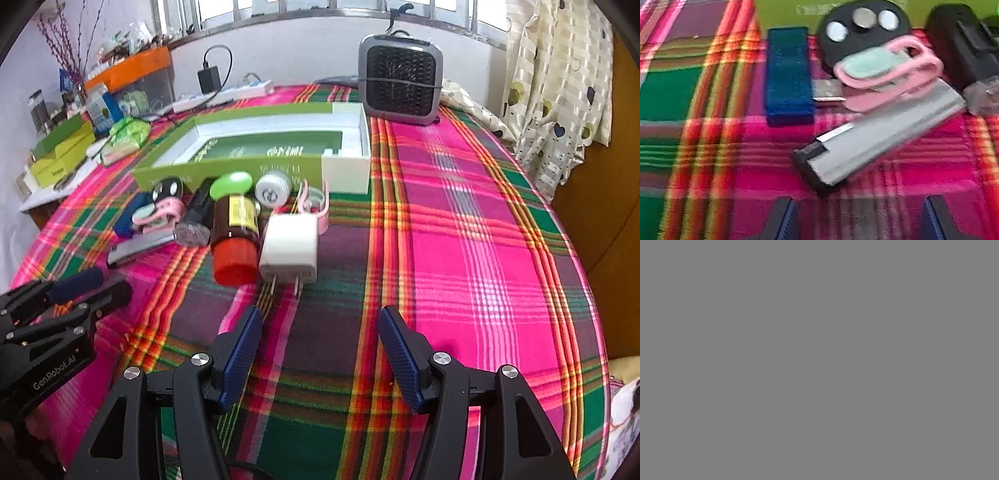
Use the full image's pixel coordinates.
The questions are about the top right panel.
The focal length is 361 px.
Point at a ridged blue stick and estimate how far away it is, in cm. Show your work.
Position in the image: (789, 81)
Edges: (764, 78), (811, 74)
Apparent span = sqrt((811 - 764)^2 + (78 - 74)^2) = 47 px
Actual span ≈ 2.1 cm
Distance = focal length * actual span / apparent span = 361 * 2.1 / 47 = 16.1 cm
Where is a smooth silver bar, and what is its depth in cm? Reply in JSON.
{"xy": [878, 138], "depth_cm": 14.1}
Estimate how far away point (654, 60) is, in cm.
18.4
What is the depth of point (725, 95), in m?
0.17
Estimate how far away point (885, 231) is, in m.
0.12
